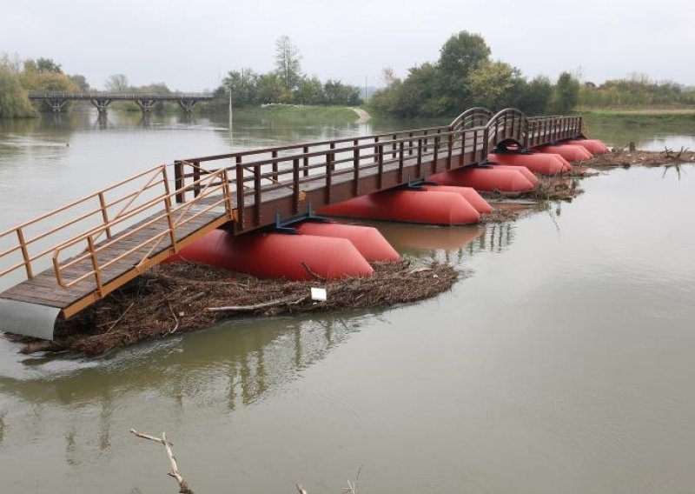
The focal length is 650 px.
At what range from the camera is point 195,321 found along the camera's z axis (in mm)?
9898

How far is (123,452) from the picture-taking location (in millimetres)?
6848

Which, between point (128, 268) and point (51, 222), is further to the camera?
point (51, 222)

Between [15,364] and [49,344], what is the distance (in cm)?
49

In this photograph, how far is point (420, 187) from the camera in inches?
745

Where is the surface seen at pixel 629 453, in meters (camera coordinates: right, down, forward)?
(3.05, 2.23, 7.08)

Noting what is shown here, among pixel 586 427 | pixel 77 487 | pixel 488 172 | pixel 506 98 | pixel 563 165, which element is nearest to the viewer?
pixel 77 487

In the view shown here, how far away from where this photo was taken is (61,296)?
8570 millimetres

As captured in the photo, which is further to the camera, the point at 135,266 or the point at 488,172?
the point at 488,172

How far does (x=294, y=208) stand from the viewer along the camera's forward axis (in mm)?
13000

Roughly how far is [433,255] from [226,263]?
5159 millimetres

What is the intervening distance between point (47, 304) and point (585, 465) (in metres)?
6.68

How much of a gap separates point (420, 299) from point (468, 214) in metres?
6.90

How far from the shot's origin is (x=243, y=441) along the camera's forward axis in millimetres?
7148

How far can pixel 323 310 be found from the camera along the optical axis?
424 inches

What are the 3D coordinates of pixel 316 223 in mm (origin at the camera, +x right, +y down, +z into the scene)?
(-627, -468, 13297)

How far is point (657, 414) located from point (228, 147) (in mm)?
38111

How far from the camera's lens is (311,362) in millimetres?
9188

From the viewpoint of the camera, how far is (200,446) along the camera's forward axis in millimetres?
7012

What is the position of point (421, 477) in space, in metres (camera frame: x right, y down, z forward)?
(0.75, 2.32, 6.59)

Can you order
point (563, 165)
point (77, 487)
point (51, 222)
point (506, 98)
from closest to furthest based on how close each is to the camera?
point (77, 487), point (51, 222), point (563, 165), point (506, 98)

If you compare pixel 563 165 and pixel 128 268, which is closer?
pixel 128 268

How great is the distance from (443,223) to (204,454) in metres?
12.0
